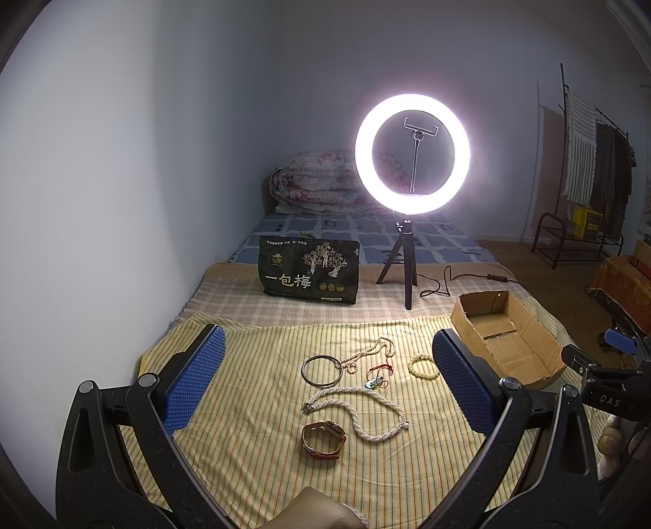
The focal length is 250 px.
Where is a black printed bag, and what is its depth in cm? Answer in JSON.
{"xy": [309, 275], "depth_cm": 56.9}
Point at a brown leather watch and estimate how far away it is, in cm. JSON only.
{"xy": [324, 440], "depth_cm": 27.9}
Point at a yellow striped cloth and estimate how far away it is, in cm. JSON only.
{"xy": [252, 366], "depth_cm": 39.5}
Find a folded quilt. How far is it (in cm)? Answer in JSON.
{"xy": [326, 183], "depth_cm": 123.8}
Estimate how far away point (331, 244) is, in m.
0.553
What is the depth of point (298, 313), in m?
0.541
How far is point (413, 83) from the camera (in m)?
1.374
